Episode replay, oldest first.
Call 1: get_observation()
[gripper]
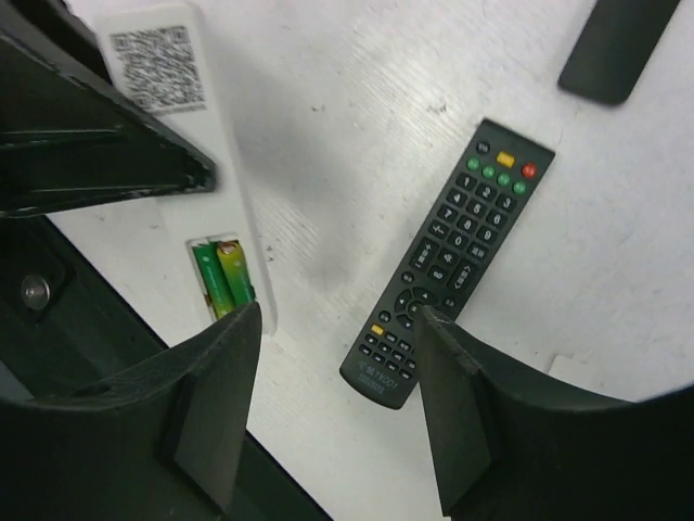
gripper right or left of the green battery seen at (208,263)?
Right.
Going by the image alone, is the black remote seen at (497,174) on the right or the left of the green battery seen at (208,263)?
Right.
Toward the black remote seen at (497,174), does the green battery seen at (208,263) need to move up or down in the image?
Up.
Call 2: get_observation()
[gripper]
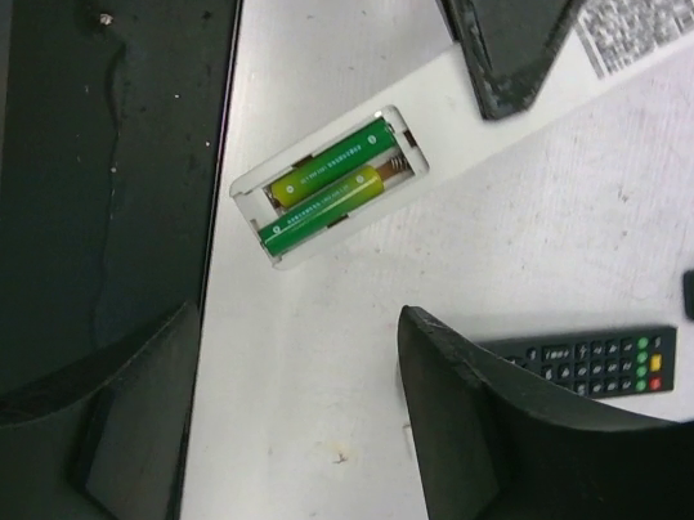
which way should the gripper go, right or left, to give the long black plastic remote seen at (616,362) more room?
Left.
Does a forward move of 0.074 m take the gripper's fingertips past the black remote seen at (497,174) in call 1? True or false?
False.
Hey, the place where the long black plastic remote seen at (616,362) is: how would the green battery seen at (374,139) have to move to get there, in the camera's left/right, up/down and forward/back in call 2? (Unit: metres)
Right by 0.184 m; down by 0.107 m; forward by 0.174 m.
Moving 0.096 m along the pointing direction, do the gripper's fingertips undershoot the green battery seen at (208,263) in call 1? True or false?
False.
